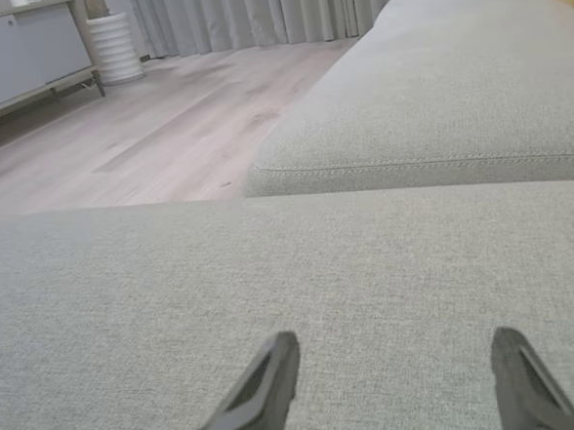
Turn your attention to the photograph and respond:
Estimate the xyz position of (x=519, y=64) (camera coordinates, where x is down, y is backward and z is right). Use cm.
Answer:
(-21.1, -66.2, 32.0)

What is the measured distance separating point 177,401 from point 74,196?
1578 millimetres

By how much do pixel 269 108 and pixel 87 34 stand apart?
1350mm

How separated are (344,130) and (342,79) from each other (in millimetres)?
230

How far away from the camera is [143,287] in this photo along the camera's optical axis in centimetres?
29.2

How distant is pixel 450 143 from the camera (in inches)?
20.55

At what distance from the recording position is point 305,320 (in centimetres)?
22.7

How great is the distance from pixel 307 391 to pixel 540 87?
532 millimetres

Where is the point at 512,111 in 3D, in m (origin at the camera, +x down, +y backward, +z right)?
(-0.118, -0.527, 0.250)

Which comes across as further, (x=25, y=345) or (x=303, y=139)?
(x=303, y=139)

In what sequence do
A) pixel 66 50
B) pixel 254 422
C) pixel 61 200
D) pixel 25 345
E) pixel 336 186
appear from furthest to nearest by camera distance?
pixel 66 50 → pixel 61 200 → pixel 336 186 → pixel 25 345 → pixel 254 422

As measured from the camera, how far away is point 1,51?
2471 mm

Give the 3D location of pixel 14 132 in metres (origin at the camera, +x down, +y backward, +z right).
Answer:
(-0.366, -2.646, -1.256)

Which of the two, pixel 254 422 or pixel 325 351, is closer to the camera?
pixel 254 422

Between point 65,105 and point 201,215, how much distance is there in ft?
9.52

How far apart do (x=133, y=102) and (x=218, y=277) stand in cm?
266.1

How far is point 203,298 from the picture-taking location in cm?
26.5

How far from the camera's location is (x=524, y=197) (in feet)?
1.04

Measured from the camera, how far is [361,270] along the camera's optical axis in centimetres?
25.8

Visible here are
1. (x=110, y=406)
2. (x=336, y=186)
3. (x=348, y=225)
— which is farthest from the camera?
(x=336, y=186)

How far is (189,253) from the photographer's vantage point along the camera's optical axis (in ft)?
1.06

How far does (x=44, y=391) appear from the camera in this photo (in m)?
0.23

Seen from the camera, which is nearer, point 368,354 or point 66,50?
point 368,354
